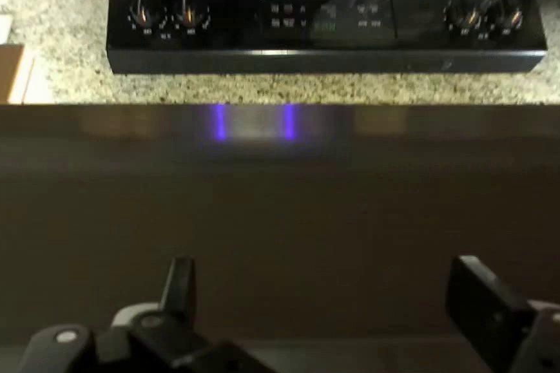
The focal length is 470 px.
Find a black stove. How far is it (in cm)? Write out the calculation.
Location: (174, 35)
Endpoints: (107, 35), (544, 35)
Span in pixels = 544 - 107 = 437 px
Physical span ≈ 72.5 cm
Depth = focal length * physical span / span in pixels = 470 * 72.5 / 437 = 78.0 cm
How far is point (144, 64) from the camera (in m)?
0.809
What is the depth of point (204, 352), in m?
0.096
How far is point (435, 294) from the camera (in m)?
0.310
